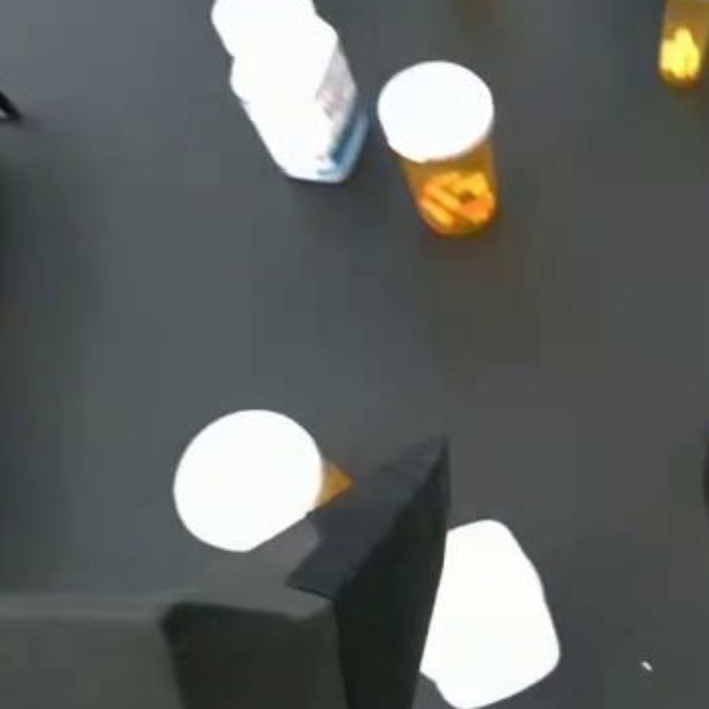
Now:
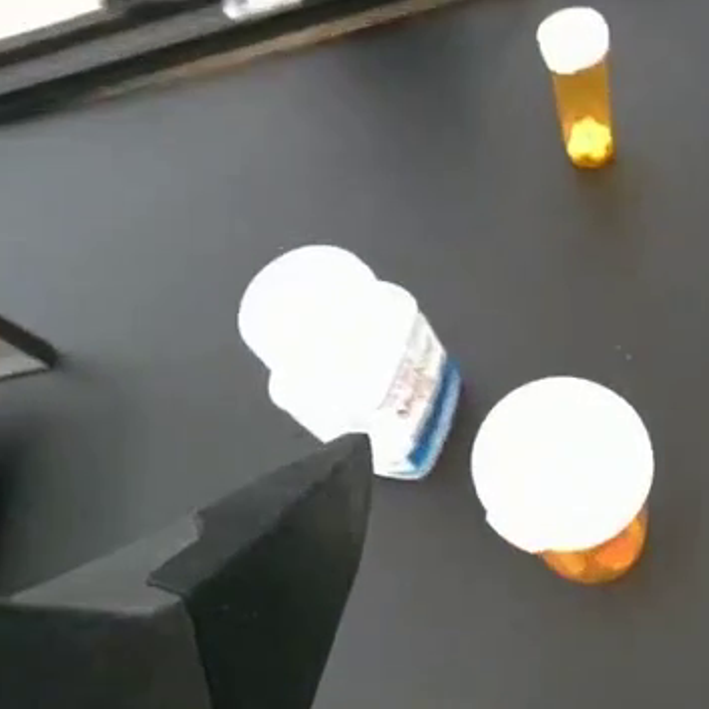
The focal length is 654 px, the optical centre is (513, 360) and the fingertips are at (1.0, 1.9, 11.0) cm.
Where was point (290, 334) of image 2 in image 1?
[251, 34]
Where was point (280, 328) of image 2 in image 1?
[243, 30]
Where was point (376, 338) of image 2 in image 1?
[311, 44]
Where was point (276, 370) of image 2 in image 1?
[239, 63]
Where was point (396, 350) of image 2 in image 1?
[323, 62]
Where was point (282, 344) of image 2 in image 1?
[245, 41]
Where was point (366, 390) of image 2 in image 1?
[303, 83]
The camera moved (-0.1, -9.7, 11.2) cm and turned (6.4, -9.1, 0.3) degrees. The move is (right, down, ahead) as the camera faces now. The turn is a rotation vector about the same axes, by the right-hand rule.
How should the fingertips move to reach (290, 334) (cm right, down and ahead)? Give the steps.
In image 1: (251, 34)
Lens distortion: small
With the camera's turn undone = (251, 34) rotated by (-6.4, 9.1, -0.3) degrees = (373, 135)
Disparity in y = 135 − 334 = -199 px
Pixels from centre = 135 − 360 = -225 px
Depth = (focal length × move down − pixels from centre × move ahead) / disparity = (654 × (-9.7) − (-225) × 11.2) / (-199) = (-6343.8 − (-2520)) / (-199) = -3823.8 / (-199) = 19.2 cm
Right of the camera = (x − centre x) × depth / focal length = (290 − 513) × 19.2 / 654 = -6.5 cm
Down from the camera = (y − centre y) × depth / focal length = (334 − 360) × 19.2 / 654 = -0.8 cm
From the fingertips = (right, down, depth) − fingertips = (-6.5, -0.8, 19.2) − (1.0, 1.9, 11.0) = (-7.5, -2.7, 8.2) cm
Would the fingertips close on that exact spot? no
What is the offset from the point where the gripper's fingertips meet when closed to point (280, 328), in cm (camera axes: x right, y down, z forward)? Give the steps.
In image 1: (243, 30)
Lens distortion: small
With the camera's turn undone = (243, 30) rotated by (-6.4, 9.1, -0.3) degrees = (366, 132)
Disparity in y = 132 − 328 = -196 px
Pixels from centre = 132 − 360 = -228 px
Depth = (focal length × move down − pixels from centre × move ahead) / disparity = (654 × (-9.7) − (-228) × 11.2) / (-196) = (-6343.8 − (-2553.6)) / (-196) = -3790.2 / (-196) = 19.3 cm
Right of the camera = (x − centre x) × depth / focal length = (280 − 513) × 19.3 / 654 = -6.9 cm
Down from the camera = (y − centre y) × depth / focal length = (328 − 360) × 19.3 / 654 = -0.9 cm
From the fingertips = (right, down, depth) − fingertips = (-6.9, -0.9, 19.3) − (1.0, 1.9, 11.0) = (-7.9, -2.8, 8.3) cm
Would the fingertips close on that exact spot? no
